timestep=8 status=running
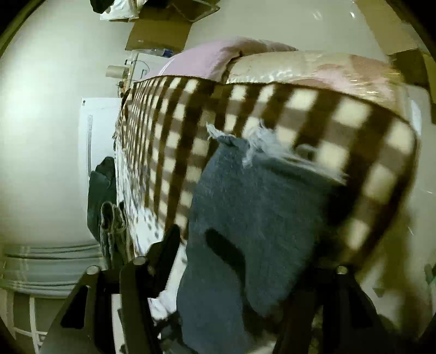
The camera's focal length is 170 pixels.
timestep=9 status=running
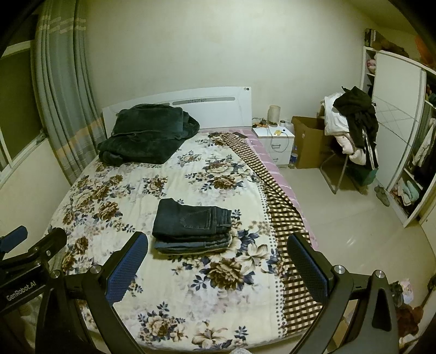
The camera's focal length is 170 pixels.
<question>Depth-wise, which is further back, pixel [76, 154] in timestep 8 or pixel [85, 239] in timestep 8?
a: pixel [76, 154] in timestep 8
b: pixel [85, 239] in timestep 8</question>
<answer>b</answer>
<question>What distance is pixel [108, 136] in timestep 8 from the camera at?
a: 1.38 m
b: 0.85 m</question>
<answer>a</answer>
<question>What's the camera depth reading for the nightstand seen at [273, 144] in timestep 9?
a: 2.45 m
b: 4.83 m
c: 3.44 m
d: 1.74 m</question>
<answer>d</answer>
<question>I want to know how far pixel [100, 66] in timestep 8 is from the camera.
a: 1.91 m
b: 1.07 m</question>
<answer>b</answer>
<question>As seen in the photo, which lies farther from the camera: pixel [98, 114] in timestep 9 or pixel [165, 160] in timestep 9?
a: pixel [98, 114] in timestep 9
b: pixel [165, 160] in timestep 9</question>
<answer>a</answer>
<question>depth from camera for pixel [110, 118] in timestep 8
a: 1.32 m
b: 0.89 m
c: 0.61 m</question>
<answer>a</answer>
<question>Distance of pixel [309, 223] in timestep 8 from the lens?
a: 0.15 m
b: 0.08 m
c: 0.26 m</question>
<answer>b</answer>
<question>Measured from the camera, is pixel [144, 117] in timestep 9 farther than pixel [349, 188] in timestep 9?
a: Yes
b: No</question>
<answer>b</answer>
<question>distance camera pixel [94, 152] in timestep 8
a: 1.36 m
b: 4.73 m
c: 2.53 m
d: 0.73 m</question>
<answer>a</answer>
